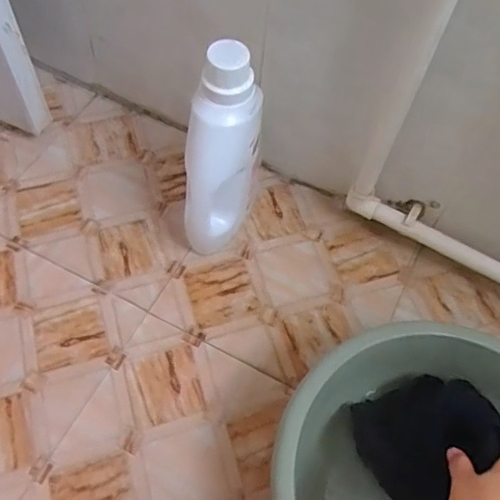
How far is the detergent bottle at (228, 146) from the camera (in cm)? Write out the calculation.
Edges: (233, 39), (209, 254)
Actual size ≈ 27.0 cm
Size in the image = sqrt((233 - 209)^2 + (254 - 39)^2) = 216 px
Focal length ≈ 510 px
Distance from the camera = focal length * actual size / size in the image = 510 * 27.0 / 216 = 63.8 cm
